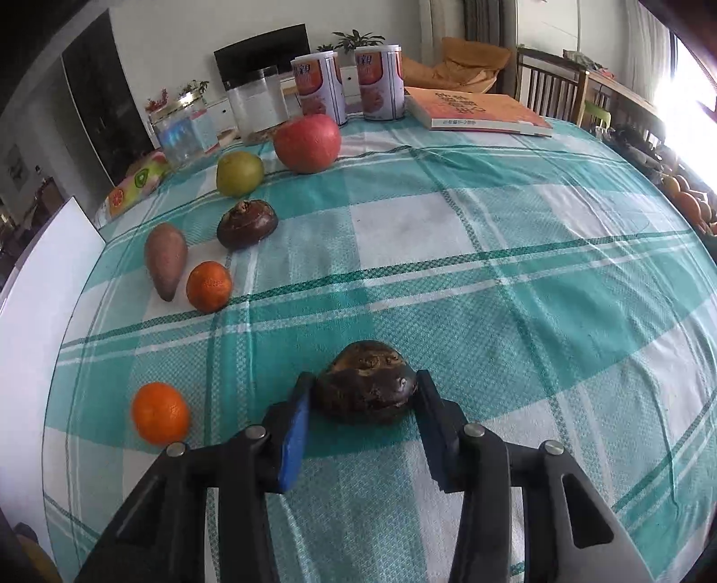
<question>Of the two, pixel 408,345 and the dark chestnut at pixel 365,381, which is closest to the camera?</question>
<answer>The dark chestnut at pixel 365,381</answer>
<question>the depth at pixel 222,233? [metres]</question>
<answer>Approximately 0.184 m</answer>
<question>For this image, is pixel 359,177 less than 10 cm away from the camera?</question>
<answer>No</answer>
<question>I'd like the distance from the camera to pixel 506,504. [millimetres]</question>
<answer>Approximately 46 mm</answer>
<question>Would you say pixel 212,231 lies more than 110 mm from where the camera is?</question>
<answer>Yes</answer>
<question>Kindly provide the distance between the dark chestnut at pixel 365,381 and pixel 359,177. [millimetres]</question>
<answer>Approximately 198 mm</answer>
